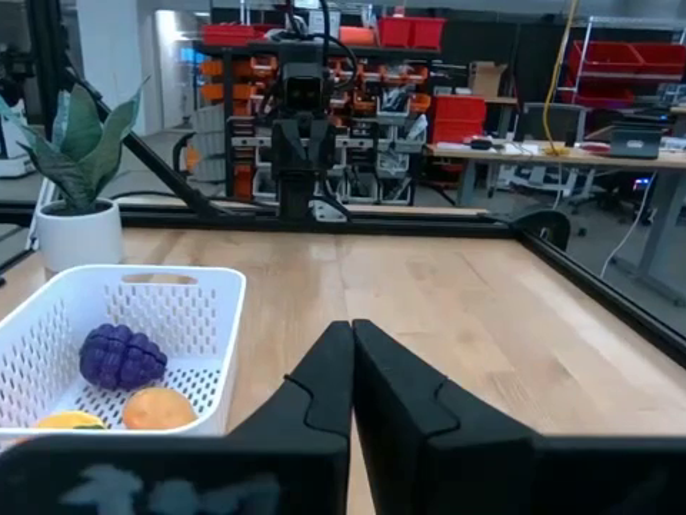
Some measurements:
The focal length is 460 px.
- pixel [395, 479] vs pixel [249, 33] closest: Pixel [395, 479].
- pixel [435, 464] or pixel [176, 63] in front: Pixel [435, 464].
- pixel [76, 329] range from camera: 34.1 cm.
